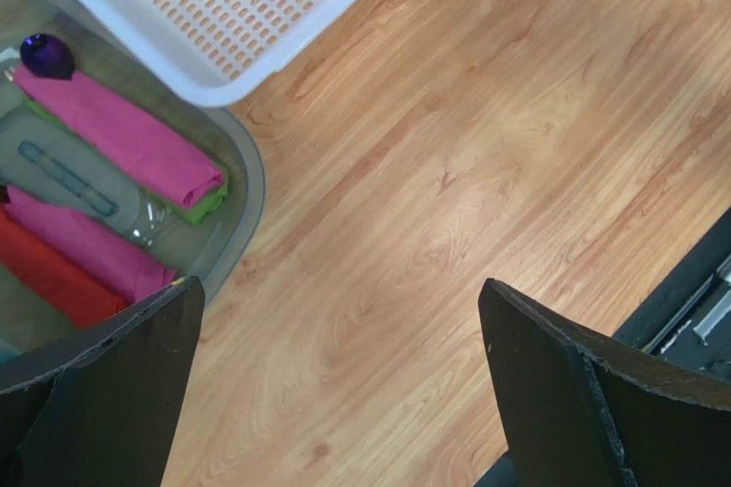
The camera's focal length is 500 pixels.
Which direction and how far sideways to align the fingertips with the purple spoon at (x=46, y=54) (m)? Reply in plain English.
0.262 m to the left, roughly.
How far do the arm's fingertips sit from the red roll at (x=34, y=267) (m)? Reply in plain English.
I estimate 0.364 m.
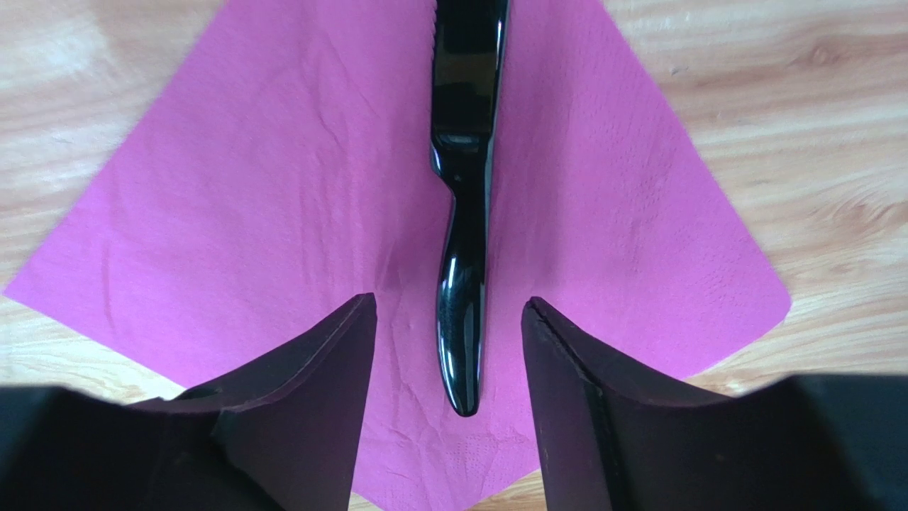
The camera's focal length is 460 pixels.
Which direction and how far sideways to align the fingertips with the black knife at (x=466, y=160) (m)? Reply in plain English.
0.006 m to the right, roughly.
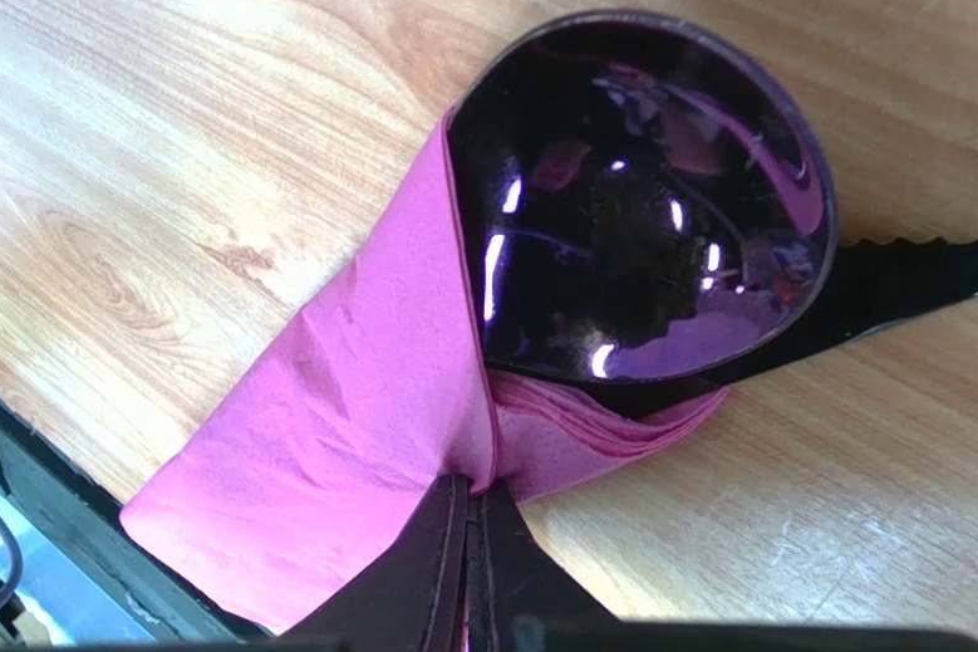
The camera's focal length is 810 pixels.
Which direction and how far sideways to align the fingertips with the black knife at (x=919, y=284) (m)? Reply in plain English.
0.044 m to the right, roughly.
